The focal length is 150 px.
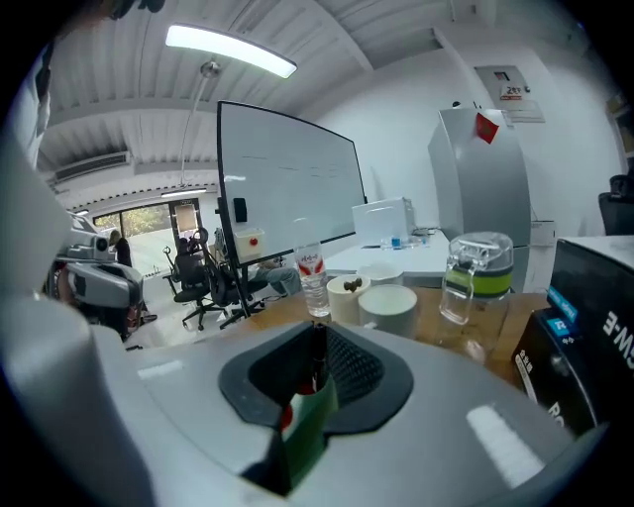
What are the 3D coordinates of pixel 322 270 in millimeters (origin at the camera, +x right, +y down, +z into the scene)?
(7, 44, 320)

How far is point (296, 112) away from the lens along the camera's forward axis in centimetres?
190.4

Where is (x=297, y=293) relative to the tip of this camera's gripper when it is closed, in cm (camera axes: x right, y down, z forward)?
(-6.6, 9.2, 38.0)

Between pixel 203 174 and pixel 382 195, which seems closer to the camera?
pixel 382 195

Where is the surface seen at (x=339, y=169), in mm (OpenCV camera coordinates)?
(161, -653, 1118)

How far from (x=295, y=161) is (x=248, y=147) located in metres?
0.300

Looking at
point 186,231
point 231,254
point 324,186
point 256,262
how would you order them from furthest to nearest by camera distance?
point 186,231, point 324,186, point 256,262, point 231,254

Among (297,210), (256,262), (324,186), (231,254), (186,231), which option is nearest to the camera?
(231,254)

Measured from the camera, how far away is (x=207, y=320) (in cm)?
180.0

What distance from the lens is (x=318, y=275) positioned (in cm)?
31.5

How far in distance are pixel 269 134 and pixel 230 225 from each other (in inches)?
23.31

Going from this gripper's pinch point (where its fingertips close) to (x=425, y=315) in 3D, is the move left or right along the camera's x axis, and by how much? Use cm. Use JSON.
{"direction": "right", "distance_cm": 22.4}

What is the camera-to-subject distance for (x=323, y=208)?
0.998 m

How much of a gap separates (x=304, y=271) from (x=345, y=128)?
2006 mm

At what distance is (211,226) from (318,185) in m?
4.880

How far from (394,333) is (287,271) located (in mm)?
1525

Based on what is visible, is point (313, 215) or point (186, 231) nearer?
point (313, 215)

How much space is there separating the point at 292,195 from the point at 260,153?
296mm

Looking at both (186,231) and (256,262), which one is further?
(186,231)

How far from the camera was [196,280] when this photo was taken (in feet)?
6.613

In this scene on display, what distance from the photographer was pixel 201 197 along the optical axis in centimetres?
403.1

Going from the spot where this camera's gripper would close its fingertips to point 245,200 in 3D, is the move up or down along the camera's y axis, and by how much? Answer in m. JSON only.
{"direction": "up", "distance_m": 0.293}

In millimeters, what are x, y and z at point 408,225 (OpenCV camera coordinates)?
(465, -131, 706)

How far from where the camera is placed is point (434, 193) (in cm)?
112.2

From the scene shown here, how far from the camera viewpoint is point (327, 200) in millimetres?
1022

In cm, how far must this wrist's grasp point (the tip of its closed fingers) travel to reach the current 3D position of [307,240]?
22.0

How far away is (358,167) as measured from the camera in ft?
4.282
